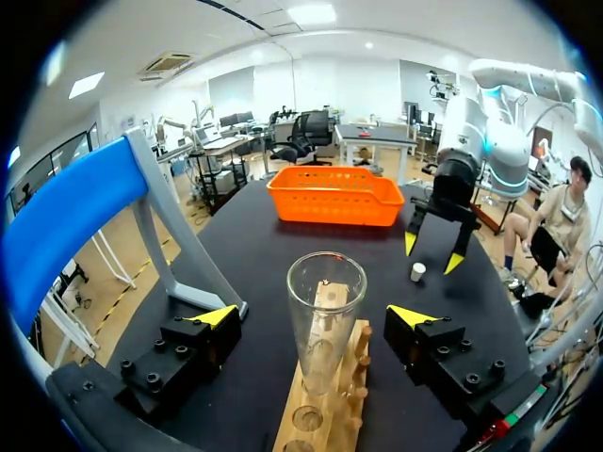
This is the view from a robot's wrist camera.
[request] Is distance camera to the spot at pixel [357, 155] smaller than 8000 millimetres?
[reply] Yes.
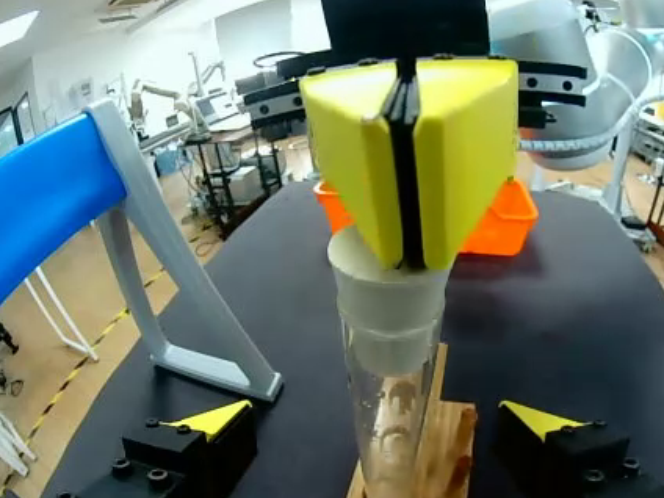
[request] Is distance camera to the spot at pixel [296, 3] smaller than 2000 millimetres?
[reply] No.
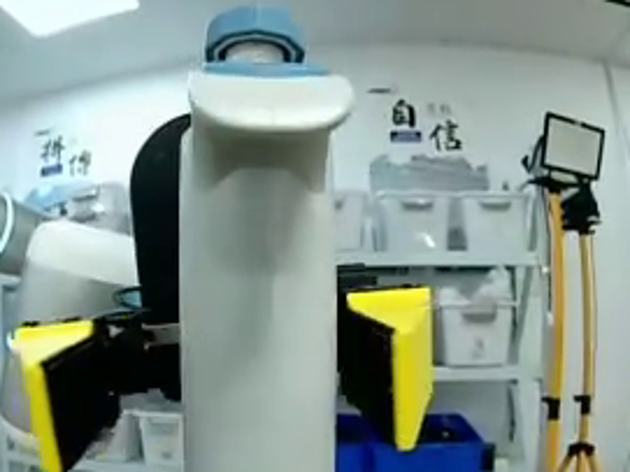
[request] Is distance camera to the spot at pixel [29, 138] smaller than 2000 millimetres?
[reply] No.
